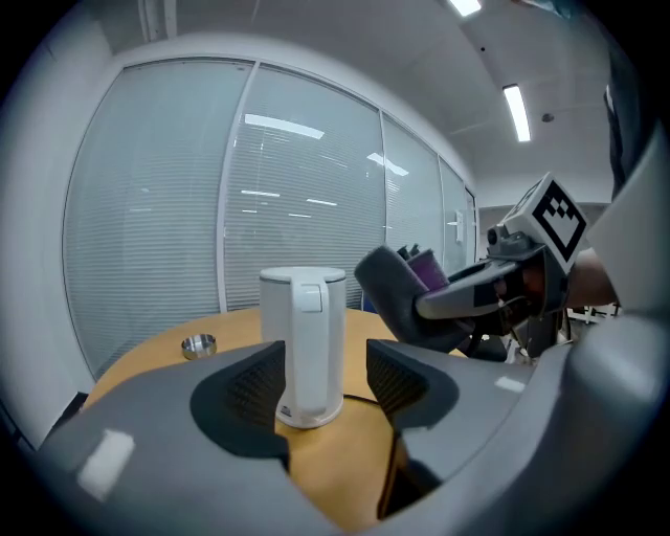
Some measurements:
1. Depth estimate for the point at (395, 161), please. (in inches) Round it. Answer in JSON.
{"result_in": 49}
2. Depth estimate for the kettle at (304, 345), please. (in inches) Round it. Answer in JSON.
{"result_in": 5}
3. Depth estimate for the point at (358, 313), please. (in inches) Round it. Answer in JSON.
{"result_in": 30}
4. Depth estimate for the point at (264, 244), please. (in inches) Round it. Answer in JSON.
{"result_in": 31}
